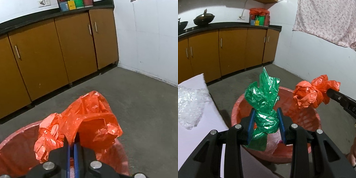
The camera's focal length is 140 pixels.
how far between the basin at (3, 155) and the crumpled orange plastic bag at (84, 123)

258 mm.

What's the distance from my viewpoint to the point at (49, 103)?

1287 mm.

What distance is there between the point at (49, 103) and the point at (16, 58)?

520 mm.

